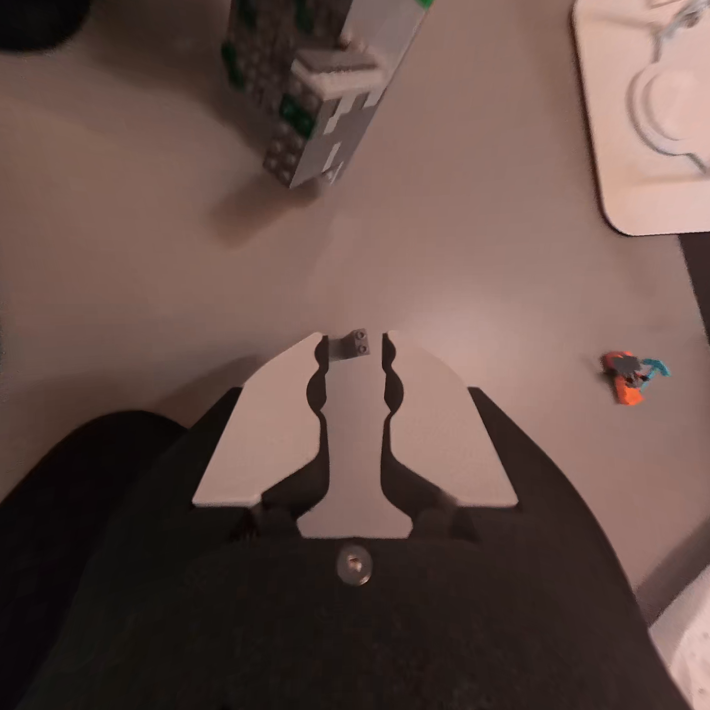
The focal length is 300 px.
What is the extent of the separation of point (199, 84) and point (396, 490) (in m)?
0.294

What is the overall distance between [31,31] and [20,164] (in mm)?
84

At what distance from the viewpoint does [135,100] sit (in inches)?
8.13

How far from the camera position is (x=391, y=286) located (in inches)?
9.01

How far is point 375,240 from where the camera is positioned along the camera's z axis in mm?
229

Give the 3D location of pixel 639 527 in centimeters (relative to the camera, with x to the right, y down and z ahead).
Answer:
(24.2, 14.7, 25.3)

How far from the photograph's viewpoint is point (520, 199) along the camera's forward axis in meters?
0.251

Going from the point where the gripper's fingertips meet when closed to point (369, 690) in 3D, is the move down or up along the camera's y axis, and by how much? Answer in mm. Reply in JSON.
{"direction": "down", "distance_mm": 51}

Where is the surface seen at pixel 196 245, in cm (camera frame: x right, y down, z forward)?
(-11.0, -7.6, 20.8)

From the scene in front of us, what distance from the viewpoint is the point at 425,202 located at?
0.778 feet

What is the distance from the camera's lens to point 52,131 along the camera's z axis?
19.7 centimetres

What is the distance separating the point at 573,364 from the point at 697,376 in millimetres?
129

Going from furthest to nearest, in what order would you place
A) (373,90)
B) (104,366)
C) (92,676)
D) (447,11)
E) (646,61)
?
(646,61)
(447,11)
(104,366)
(373,90)
(92,676)

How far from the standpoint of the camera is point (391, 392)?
0.102m

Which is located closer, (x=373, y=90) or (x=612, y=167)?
(x=373, y=90)

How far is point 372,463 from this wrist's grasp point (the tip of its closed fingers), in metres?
0.117

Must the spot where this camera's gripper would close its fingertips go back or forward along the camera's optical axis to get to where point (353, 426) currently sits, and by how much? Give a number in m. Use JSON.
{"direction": "forward", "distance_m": 0.075}

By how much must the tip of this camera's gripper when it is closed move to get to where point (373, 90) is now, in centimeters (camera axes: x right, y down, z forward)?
(0.9, -12.2, 0.2)

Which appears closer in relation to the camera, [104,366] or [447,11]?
[104,366]

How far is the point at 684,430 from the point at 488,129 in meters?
0.314

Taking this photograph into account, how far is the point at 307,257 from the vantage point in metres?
0.220

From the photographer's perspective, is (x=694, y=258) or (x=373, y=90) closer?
(x=373, y=90)

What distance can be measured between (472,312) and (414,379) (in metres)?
0.165

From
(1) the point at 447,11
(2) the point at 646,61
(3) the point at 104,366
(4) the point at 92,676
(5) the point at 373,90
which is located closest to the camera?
(4) the point at 92,676

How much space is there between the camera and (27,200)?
0.632ft

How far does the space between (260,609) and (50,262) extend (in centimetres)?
25.5

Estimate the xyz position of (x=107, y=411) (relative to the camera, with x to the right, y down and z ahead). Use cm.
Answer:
(-16.1, 3.7, 19.3)
